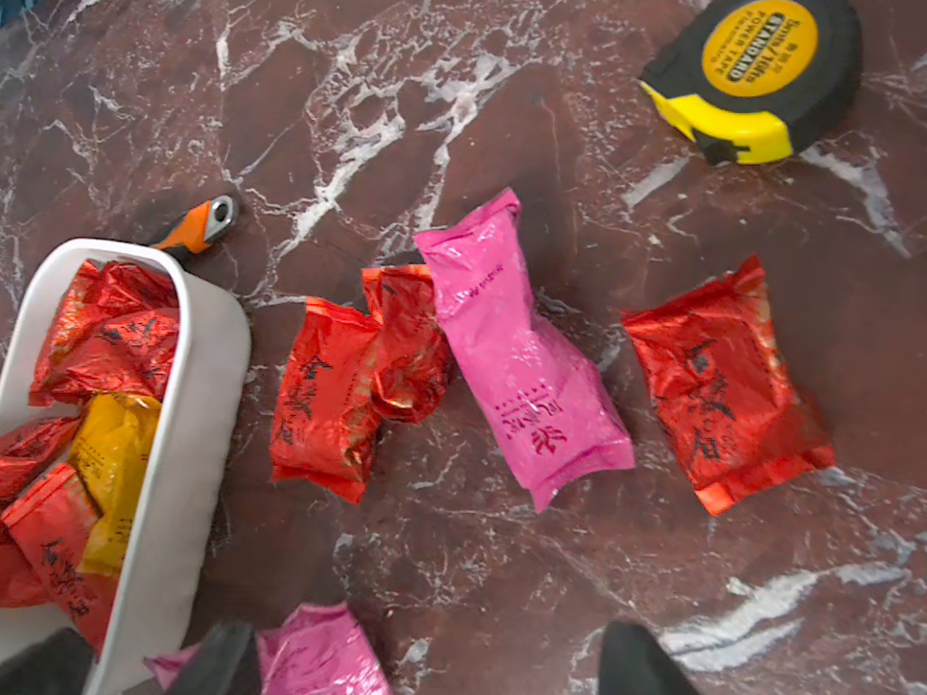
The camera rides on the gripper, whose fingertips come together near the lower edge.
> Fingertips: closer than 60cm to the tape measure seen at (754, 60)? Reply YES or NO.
YES
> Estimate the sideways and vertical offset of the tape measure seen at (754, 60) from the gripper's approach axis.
13.1cm to the right and 4.8cm up
